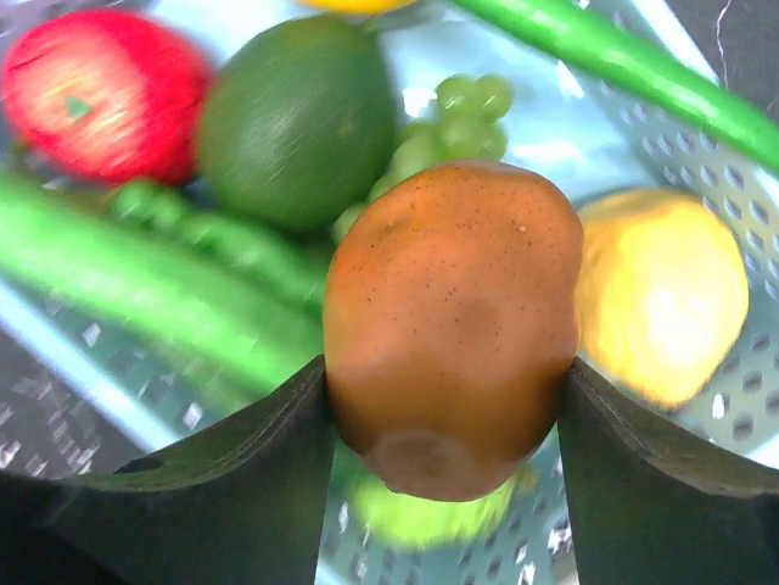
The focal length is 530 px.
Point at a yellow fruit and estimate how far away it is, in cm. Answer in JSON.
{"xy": [661, 285], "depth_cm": 17.8}
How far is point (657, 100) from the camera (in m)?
0.141
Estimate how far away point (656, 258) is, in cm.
17.9
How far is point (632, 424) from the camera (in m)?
0.094
